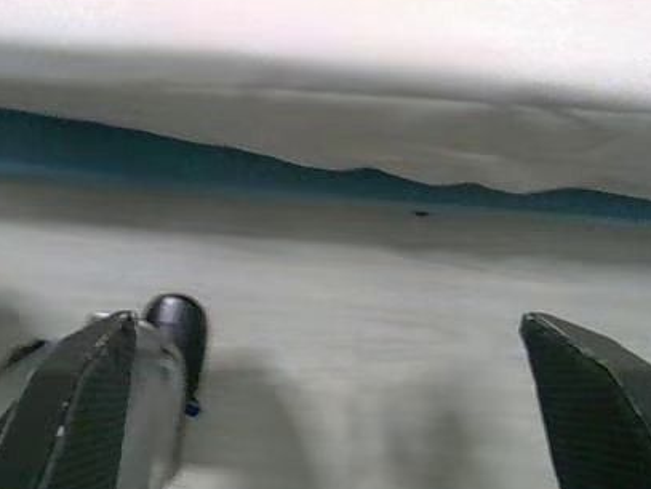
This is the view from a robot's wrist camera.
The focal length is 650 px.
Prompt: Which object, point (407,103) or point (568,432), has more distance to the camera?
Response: I'd go with point (407,103).

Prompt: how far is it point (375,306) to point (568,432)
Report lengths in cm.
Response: Around 59.3 cm, point to point.

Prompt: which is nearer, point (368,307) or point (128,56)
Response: Point (128,56) is in front.

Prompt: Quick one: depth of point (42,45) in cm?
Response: About 28.3 cm from the camera.

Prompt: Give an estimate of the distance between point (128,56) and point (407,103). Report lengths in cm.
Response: Around 13.0 cm.

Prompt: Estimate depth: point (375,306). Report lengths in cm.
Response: 69.2 cm or so.

